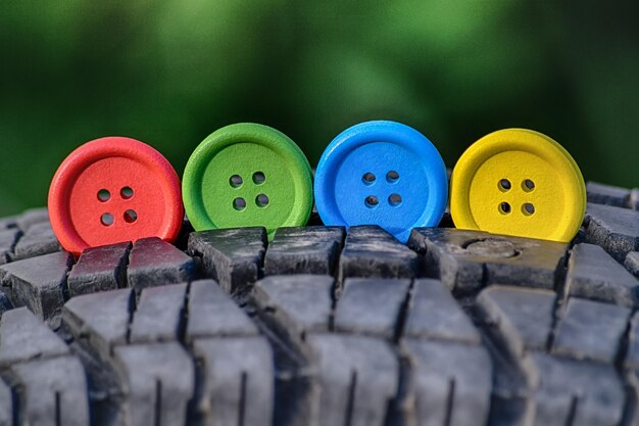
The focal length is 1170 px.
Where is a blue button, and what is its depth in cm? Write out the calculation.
Position in the image: (382, 179)
Endpoints: (315, 173), (447, 185)
Size in the image = √((447 - 315)² + (185 - 173)²) = 133 px
Real size ≈ 3.0 cm
Depth = focal length × real size / size in the image = 1170 × 3.0 / 133 = 26.4 cm
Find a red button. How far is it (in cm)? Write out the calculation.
Position in the image: (114, 195)
Endpoints: (48, 203), (179, 187)
Size in the image = √((179 - 48)² + (203 - 187)²) = 132 px
Real size ≈ 3.0 cm
Depth = focal length × real size / size in the image = 1170 × 3.0 / 132 = 26.6 cm
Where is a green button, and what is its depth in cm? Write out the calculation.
Position in the image: (247, 180)
Endpoints: (182, 181), (311, 180)
Size in the image = √((311 - 182)² + (181 - 180)²) = 129 px
Real size ≈ 3.0 cm
Depth = focal length × real size / size in the image = 1170 × 3.0 / 129 = 27.2 cm
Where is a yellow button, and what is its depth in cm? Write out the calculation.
Position in the image: (519, 187)
Endpoints: (452, 176), (585, 198)
Size in the image = √((585 - 452)² + (198 - 176)²) = 135 px
Real size ≈ 3.0 cm
Depth = focal length × real size / size in the image = 1170 × 3.0 / 135 = 26.0 cm
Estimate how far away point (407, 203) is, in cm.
26.9
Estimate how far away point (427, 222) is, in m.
0.27
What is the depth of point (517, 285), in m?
0.23
